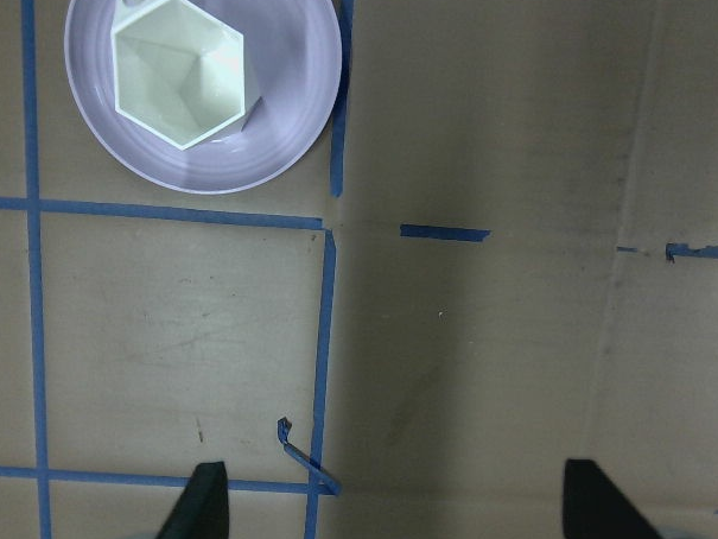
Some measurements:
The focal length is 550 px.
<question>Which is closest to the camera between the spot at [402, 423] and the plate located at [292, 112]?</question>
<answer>The plate located at [292, 112].</answer>
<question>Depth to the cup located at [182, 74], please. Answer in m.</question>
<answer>About 0.413 metres.</answer>
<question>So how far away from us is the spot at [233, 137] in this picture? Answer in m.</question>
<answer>About 0.424 metres.</answer>
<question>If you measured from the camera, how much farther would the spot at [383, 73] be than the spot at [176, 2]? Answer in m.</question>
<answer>About 0.073 metres.</answer>
